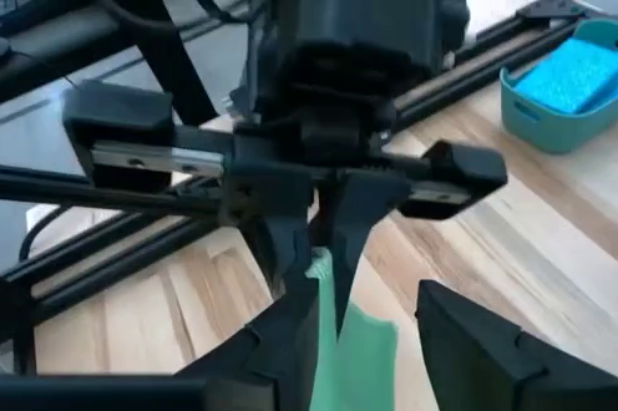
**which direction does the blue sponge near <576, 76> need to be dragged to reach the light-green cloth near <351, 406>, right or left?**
left

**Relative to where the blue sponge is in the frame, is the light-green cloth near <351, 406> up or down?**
down

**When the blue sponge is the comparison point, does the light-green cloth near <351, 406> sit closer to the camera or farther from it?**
closer

